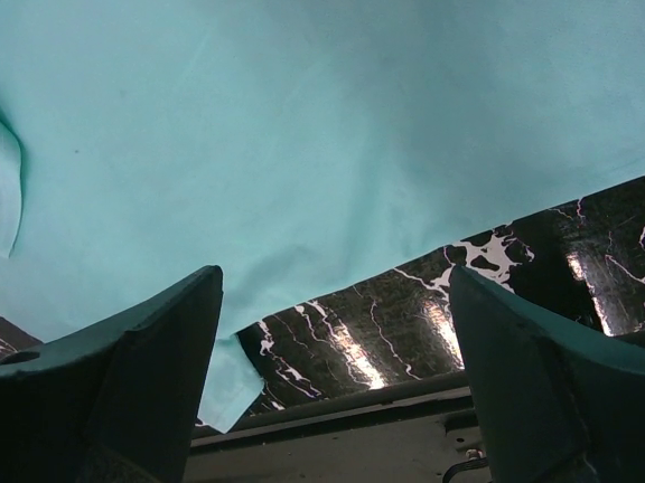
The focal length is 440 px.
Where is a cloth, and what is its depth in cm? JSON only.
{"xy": [298, 119], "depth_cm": 24.6}
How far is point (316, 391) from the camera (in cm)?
38.4
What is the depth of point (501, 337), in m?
0.103
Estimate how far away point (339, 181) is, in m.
0.263
